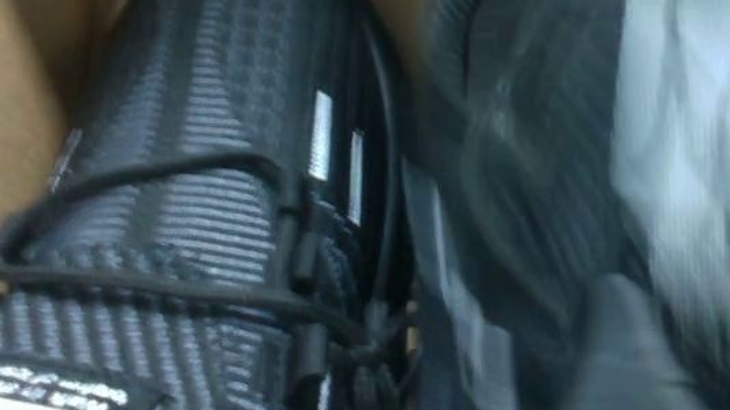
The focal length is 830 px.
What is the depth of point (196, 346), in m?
0.157
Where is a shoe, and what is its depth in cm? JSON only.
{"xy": [201, 276], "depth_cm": 16.8}
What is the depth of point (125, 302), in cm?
16.3
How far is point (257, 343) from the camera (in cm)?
16.1
